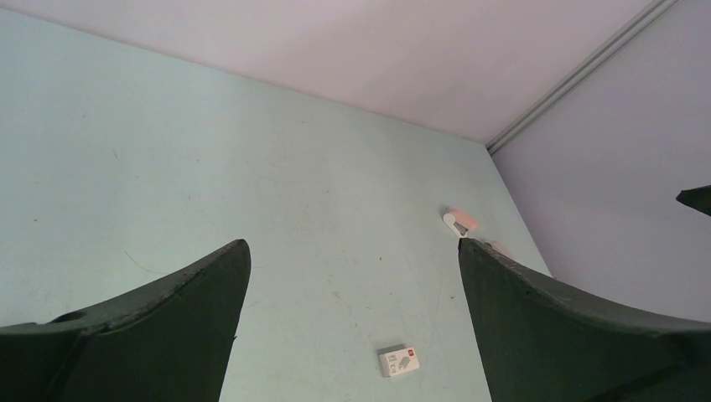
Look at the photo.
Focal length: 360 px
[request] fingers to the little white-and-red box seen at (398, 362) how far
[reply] ~42.1 cm
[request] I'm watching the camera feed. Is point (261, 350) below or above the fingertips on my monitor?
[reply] below
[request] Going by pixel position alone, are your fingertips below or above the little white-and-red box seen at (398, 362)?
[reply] above
